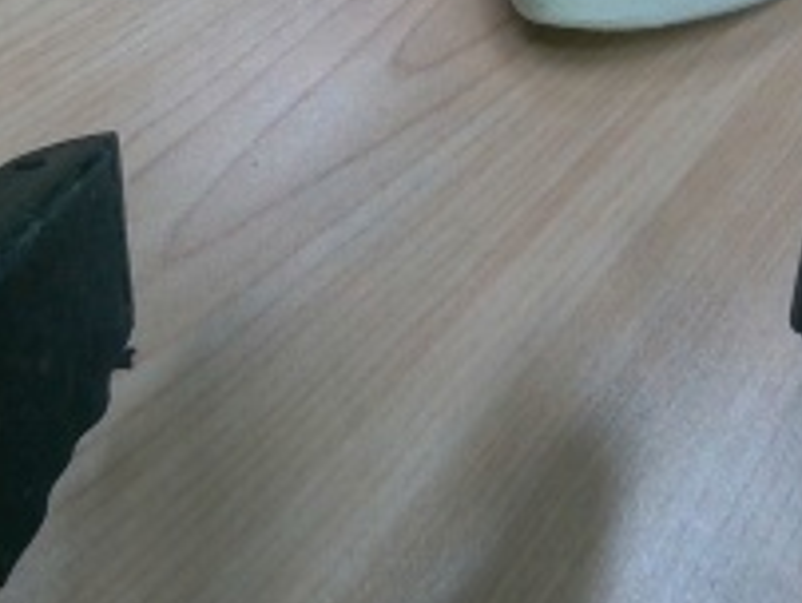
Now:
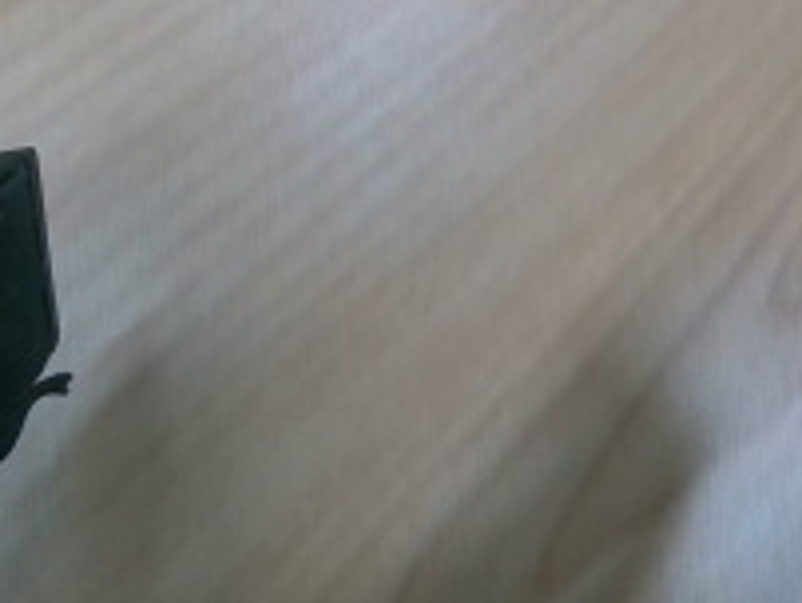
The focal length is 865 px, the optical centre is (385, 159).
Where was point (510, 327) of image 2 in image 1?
[156, 81]
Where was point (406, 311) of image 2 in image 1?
[64, 69]
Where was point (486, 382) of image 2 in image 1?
[129, 120]
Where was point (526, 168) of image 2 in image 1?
out of view
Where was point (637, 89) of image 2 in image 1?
out of view
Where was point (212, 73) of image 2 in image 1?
out of view
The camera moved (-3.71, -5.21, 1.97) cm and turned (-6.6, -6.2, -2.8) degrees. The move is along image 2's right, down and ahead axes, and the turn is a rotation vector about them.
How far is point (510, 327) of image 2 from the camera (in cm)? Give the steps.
In image 1: (156, 81)
Lens distortion: small
With the camera's turn undone = (156, 81) rotated by (6.6, 6.2, 2.8) degrees = (257, -27)
Shift in y = -27 - 327 = -354 px
Pixels from centre = -27 - 159 = -186 px
Depth = (focal length × move down - pixels from centre × move ahead) / shift = (865 × (-5.21) - (-186) × 1.97) / (-354) = (-4506.65 - (-366.42)) / (-354) = -4140.23 / (-354) = 11.7 cm
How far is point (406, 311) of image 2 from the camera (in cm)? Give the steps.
In image 1: (64, 69)
Lens distortion: small
With the camera's turn undone = (64, 69) rotated by (6.6, 6.2, 2.8) degrees = (169, -42)
Shift in y = -42 - 311 = -353 px
Pixels from centre = -42 - 159 = -201 px
Depth = (focal length × move down - pixels from centre × move ahead) / shift = (865 × (-5.21) - (-201) × 1.97) / (-353) = (-4506.65 - (-395.97)) / (-353) = -4110.68 / (-353) = 11.6 cm
